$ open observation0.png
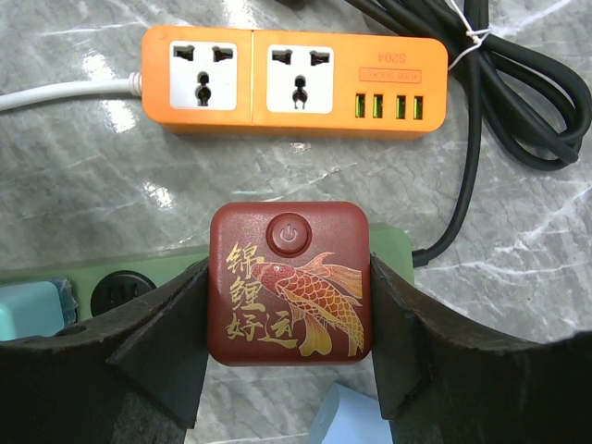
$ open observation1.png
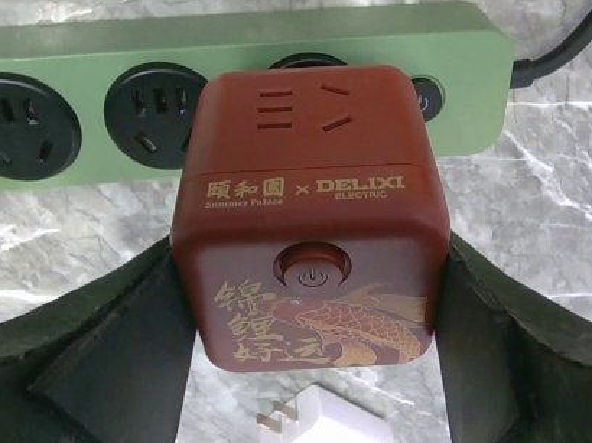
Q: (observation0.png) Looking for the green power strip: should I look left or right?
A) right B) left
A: A)
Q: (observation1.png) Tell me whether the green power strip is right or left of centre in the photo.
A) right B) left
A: B)
